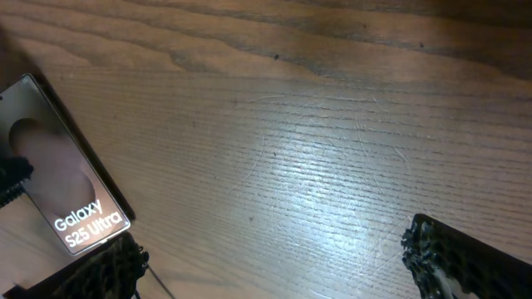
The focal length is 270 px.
| forward gap from fingertips along the approach axis to the phone at column 75, row 194 | 5.6 inches. |
| the phone at column 75, row 194 L/R of the jaws | Left. |
